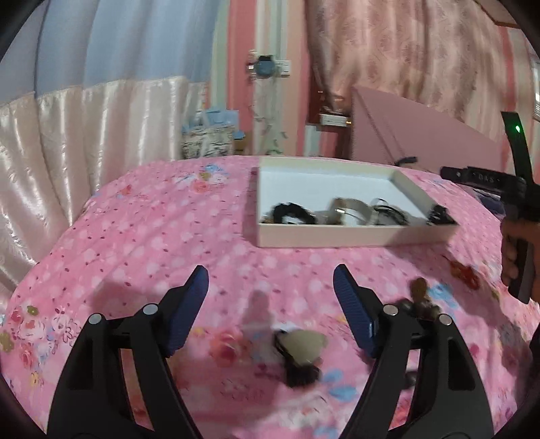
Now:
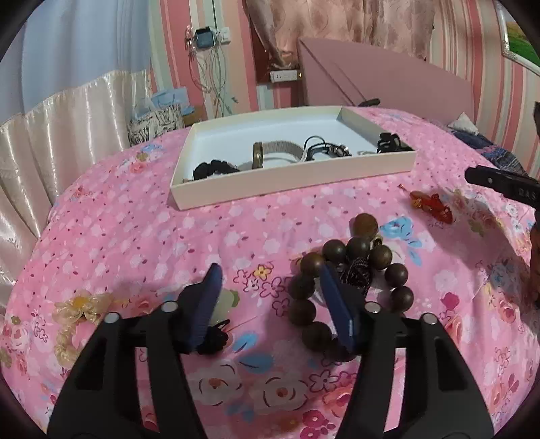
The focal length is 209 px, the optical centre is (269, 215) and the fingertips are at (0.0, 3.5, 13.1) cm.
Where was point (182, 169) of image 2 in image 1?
[260, 204]
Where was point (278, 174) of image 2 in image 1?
[354, 233]
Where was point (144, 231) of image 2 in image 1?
[220, 260]
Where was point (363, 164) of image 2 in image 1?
[419, 233]
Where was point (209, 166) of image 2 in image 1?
[286, 207]
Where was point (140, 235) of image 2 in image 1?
[215, 263]
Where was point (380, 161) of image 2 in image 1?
[431, 232]
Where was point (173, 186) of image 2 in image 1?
[262, 224]
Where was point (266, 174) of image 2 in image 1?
[345, 231]
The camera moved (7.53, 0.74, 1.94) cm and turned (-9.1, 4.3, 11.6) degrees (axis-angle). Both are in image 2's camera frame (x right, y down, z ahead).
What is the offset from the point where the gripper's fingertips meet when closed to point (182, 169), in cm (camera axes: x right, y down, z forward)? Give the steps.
In image 1: (260, 204)
Lens distortion: too large to triangulate
Depth by eye ≈ 25.8 cm
Right of the camera ≈ -11.6 cm
Down from the camera ≈ -6.2 cm
Offset = (right, down, depth) − fingertips = (-11.6, -6.2, 25.8) − (0.0, 3.5, 13.1) = (-11.6, -9.7, 12.7) cm
Is that point where the fingertips would close? no
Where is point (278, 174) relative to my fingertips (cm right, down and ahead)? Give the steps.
In image 1: (354, 233)
Lens distortion: too large to triangulate
Depth by eye ≈ 22.0 cm
Right of the camera = (x − centre x) × depth / focal length = (278 − 269) × 22.0 / 209 = 0.9 cm
Down from the camera = (y − centre y) × depth / focal length = (174 − 215) × 22.0 / 209 = -4.3 cm
Offset = (right, down, depth) − fingertips = (0.9, -4.3, 22.0) − (0.0, 3.5, 13.1) = (0.9, -7.8, 8.9) cm
Is that point where the fingertips would close? no
